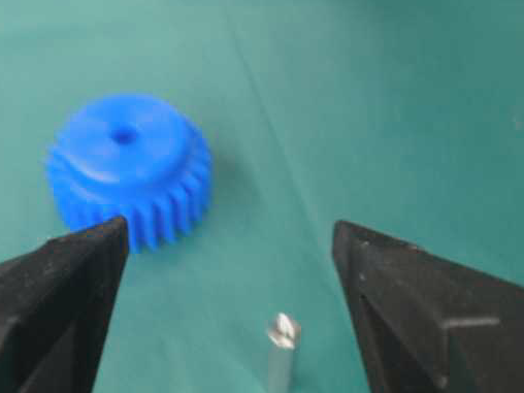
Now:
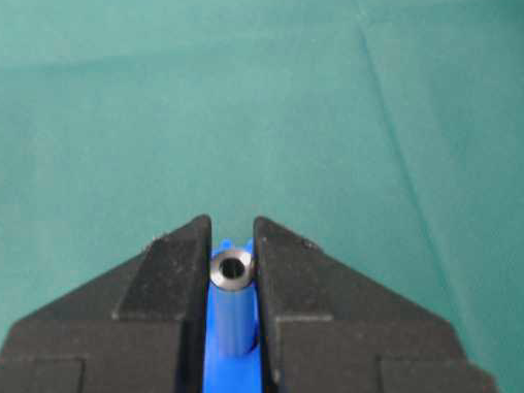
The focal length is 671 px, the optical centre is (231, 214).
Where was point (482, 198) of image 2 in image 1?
[306, 93]
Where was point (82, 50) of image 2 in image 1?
[28, 21]
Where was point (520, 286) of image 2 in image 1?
[330, 138]
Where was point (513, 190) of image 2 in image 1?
[327, 87]
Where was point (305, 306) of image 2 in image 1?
on the gripper
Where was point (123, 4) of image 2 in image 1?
out of view
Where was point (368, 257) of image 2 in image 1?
[228, 127]
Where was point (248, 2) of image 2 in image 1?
out of view
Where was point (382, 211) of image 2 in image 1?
[238, 103]
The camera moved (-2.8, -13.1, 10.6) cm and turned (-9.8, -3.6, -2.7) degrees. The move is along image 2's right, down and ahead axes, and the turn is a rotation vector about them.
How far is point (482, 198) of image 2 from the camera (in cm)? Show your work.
In image 1: (306, 93)
Lens distortion: small
Corrected for the turn = (306, 93) rotated by (9.8, 3.6, 2.7) degrees = (363, -27)
Shift in y = -27 - 198 = -225 px
Pixels from centre = -27 - 214 = -241 px
Depth = (focal length · move down - pixels from centre · move ahead) / shift = (671 · (-13.1) - (-241) · 10.6) / (-225) = (-8790.1 - (-2554.6)) / (-225) = -6235.5 / (-225) = 27.7 cm
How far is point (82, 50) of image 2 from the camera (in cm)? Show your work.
In image 1: (28, 21)
Lens distortion: small
Corrected for the turn = (28, 21) rotated by (9.8, 3.6, 2.7) degrees = (74, -116)
Shift in y = -116 - 50 = -166 px
Pixels from centre = -116 - 214 = -330 px
Depth = (focal length · move down - pixels from centre · move ahead) / shift = (671 · (-13.1) - (-330) · 10.6) / (-166) = (-8790.1 - (-3498)) / (-166) = -5292.1 / (-166) = 31.9 cm
